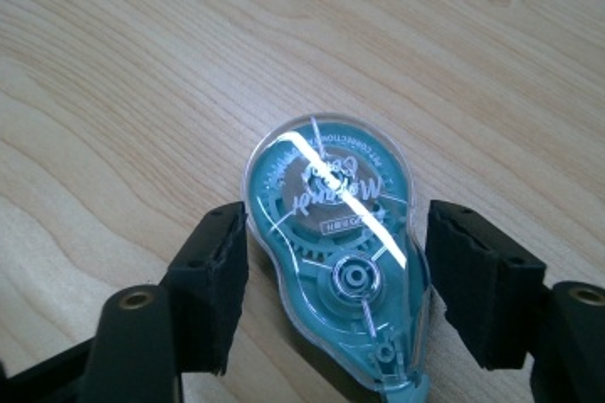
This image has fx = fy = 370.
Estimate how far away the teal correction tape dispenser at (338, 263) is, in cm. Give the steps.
Real span ~ 3.9 cm
Endpoints: (278, 275), (420, 248)
Apparent span = sqrt((420 - 278)**2 + (275 - 248)**2) = 145 px
Distance from the camera = focal length * real span / apparent span = 370 * 3.9 / 145 = 10.0 cm
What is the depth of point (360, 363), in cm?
9.2
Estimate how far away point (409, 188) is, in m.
0.093
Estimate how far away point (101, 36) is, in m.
0.149
